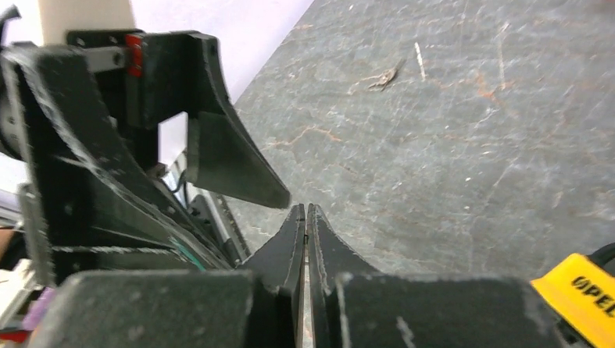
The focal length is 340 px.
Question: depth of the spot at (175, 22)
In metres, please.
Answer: Depth: 0.641 metres.

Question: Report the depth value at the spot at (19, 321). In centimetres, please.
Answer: Its depth is about 110.4 centimetres.

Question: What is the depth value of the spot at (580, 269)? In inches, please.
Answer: It's roughly 7.3 inches from the lens.

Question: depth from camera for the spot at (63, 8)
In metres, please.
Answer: It's 0.138 metres away.

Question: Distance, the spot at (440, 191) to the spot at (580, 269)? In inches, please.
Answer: Roughly 4.8 inches.

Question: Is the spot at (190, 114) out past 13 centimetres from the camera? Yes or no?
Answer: Yes.

